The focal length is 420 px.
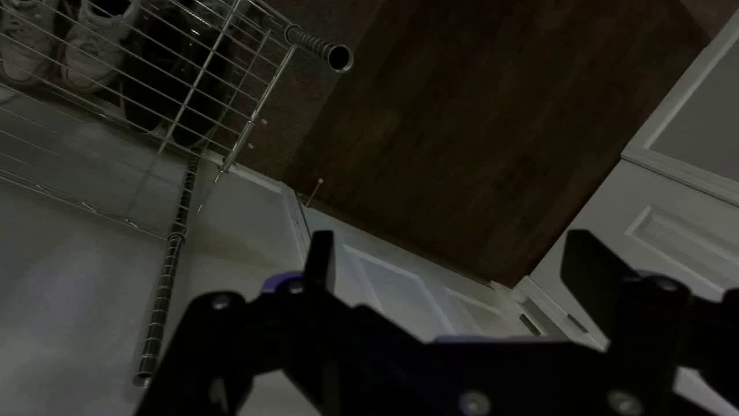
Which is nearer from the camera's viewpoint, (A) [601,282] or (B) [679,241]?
(A) [601,282]

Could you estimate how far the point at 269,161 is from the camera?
1345 millimetres

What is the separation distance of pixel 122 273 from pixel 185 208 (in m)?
0.215

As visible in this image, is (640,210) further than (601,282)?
Yes

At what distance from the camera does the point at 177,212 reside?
31.48 inches

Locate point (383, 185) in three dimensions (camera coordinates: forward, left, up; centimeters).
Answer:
(148.6, -4.1, 8.5)

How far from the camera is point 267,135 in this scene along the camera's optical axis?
1305 mm

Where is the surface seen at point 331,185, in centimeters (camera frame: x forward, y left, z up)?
(143.2, 13.8, 8.2)

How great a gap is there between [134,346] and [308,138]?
3.026ft

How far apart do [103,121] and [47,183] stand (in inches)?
15.97

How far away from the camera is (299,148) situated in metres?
1.350

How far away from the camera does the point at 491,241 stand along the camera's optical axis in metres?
1.737

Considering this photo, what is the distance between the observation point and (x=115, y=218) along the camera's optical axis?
698mm

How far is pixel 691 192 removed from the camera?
1469mm

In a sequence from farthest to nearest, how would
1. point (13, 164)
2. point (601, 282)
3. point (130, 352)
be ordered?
point (13, 164) → point (130, 352) → point (601, 282)

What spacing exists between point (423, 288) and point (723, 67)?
4.479 feet

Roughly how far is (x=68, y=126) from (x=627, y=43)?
5.619ft

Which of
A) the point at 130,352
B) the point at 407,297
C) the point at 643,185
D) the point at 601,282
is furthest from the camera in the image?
the point at 643,185

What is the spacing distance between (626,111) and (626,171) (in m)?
0.234

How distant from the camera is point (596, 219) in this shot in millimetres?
1724

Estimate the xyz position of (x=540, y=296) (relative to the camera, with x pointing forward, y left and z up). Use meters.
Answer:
(1.851, -0.737, -0.379)

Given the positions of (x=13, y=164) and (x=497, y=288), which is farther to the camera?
(x=497, y=288)

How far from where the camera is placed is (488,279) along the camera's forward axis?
1842mm
